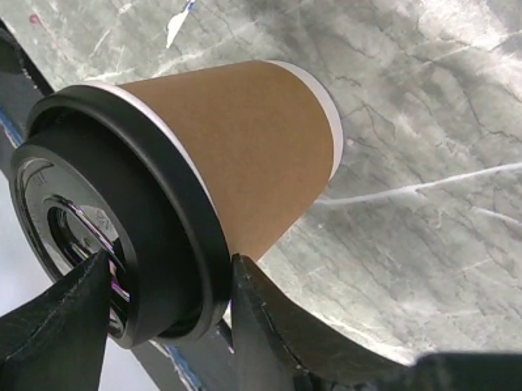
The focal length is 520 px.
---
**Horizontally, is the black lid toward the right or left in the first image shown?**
left

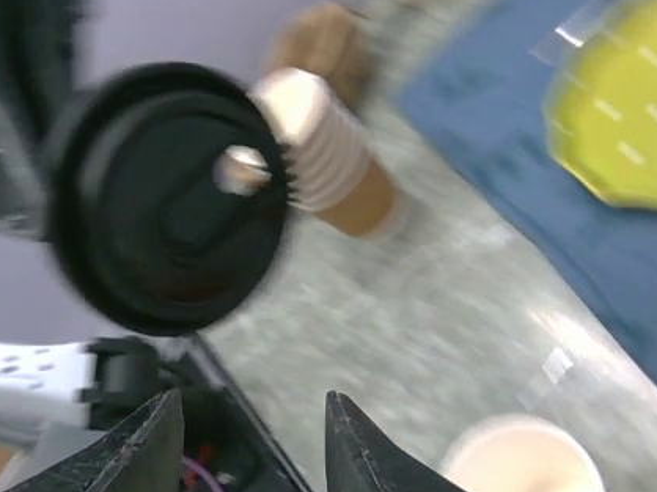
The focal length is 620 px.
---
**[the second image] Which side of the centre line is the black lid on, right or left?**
left

